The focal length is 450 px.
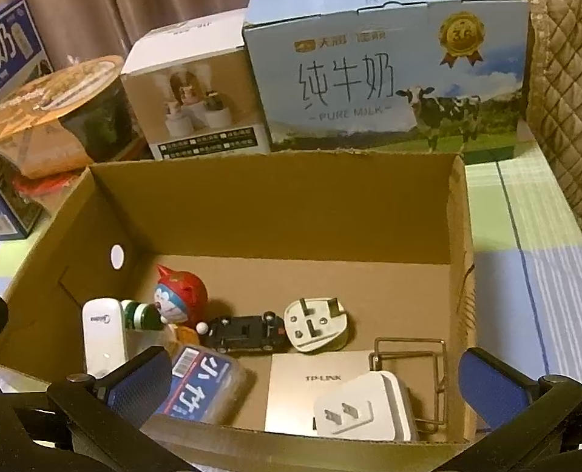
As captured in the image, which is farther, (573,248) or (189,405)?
(573,248)

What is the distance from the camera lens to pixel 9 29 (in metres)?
0.489

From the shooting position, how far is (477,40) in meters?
0.374

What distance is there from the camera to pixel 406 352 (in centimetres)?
34.3

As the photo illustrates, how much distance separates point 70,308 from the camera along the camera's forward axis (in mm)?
372

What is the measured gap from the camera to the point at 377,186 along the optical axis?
0.346m

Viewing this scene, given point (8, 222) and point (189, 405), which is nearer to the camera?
point (189, 405)

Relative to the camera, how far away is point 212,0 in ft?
4.279

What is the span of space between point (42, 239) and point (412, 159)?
30.3 centimetres

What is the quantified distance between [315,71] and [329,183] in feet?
0.406

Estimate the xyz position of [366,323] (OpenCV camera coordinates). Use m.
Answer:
(0.063, 0.074, 0.376)

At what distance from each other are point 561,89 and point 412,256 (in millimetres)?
328

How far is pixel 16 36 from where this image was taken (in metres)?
0.505

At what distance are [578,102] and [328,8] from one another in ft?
1.182

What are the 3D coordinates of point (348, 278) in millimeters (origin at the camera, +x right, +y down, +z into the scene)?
(52, 39, 411)

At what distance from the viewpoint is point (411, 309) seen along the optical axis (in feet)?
1.229
